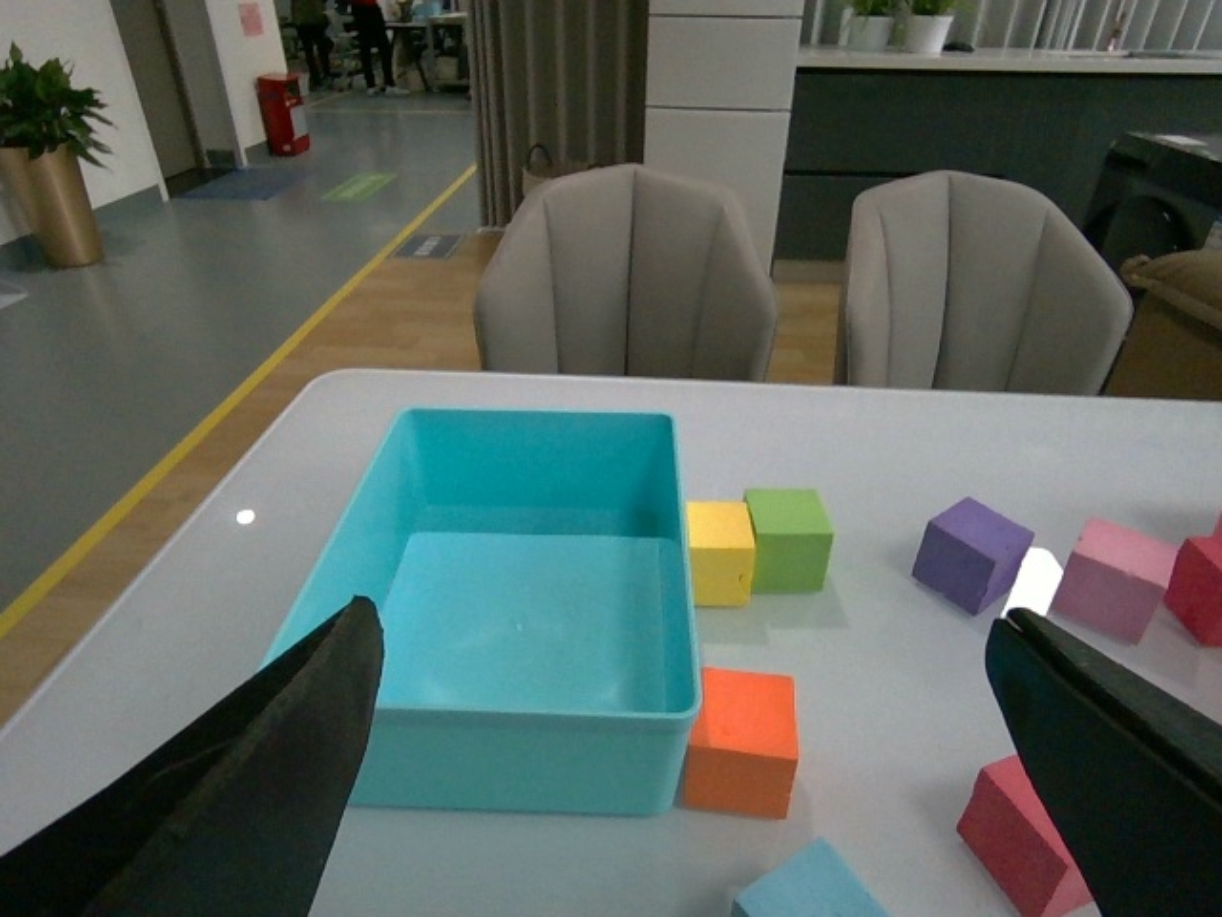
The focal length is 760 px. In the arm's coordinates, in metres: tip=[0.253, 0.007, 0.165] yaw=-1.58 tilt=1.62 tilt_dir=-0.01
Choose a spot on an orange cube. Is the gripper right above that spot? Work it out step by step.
Orange cube: at (743, 738)
Where the gripper would land: below the picture
Offset right in the picture ≈ 0.073 m
Offset up in the picture ≈ 0.224 m
Picture right, in the arm's axes = (cos(yaw), sin(yaw)) = (cos(-1.58), sin(-1.58)) = (-0.009, -1.000)
Picture up, in the arm's axes = (-sin(yaw), cos(yaw)) = (1.000, -0.009)
Move = offset right × picture right + offset up × picture up = 0.073 × (-0.009, -1.000) + 0.224 × (1.000, -0.009) = (0.223, -0.075) m
New position = tip + move = (0.253, 0.007) + (0.223, -0.075) = (0.476, -0.068) m
Length of the move = √(0.223² + (-0.075)²) = 0.235 m
Lined up (within 0.02 m)? 0.235 ≥ 0.02, so no
